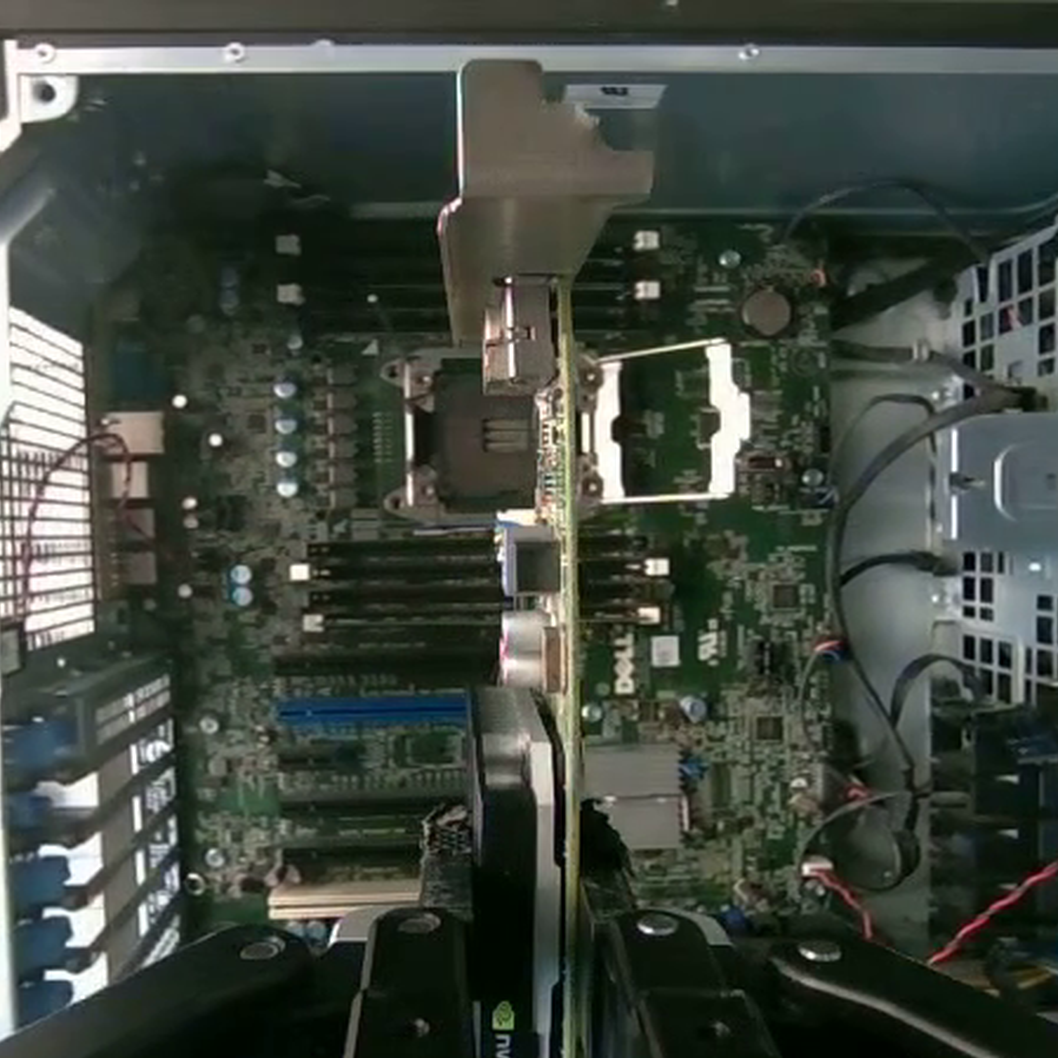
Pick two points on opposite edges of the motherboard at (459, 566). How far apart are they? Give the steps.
Physical size ≈ 30.1 cm
Endpoints: (121, 587), (824, 545)
Apparent size = √((824 − 121)² + (587 − 545)²) = 704 px
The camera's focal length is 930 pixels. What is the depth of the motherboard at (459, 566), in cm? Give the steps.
Depth = focal length × physical size / apparent size = 930 × 30.1 / 704 = 39.8 cm
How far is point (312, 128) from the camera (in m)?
0.299
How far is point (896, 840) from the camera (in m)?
0.398
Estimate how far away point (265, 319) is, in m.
0.391
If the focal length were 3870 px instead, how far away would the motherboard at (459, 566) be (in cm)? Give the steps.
Depth = focal length × physical size / apparent size = 3870 × 30.1 / 704 = 165.5 cm
